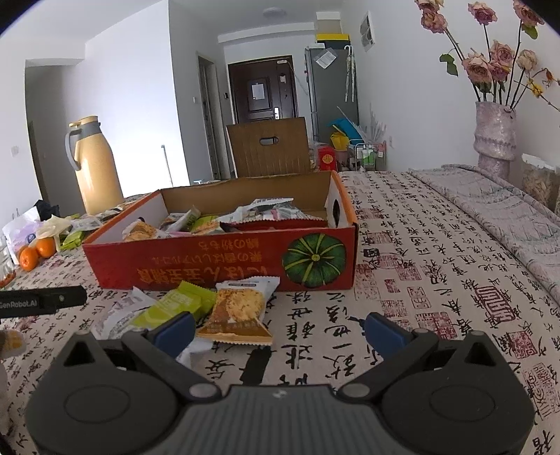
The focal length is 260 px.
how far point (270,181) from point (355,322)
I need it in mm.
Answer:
As the crow flies, point (270,181) to point (355,322) is 289mm.
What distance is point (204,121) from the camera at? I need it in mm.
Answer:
Along the camera's viewing axis, point (204,121) is 3137mm out.
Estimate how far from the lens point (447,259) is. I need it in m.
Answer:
The range from the camera to point (447,259) is 0.273m.
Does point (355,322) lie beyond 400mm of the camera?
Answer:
Nope
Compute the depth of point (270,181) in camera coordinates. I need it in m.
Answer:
Relative to the camera, point (270,181) sits at a depth of 0.424m.
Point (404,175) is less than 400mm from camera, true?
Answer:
Nope
